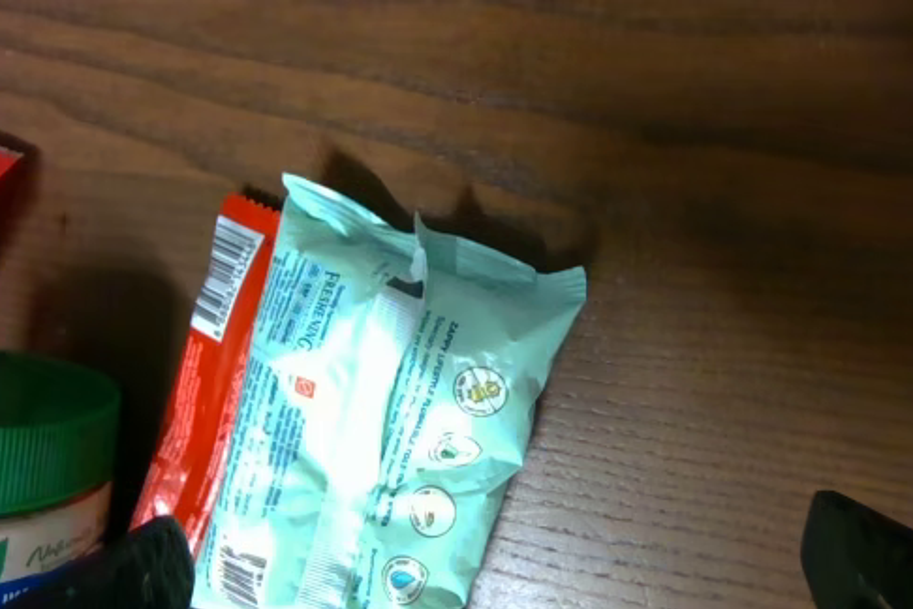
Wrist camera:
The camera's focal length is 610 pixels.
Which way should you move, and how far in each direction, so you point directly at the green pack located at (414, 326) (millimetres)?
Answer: Jog 16 mm left and 14 mm up.
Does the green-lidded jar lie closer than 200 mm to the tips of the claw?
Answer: Yes
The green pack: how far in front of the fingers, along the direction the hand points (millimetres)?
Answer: 58 mm or so.
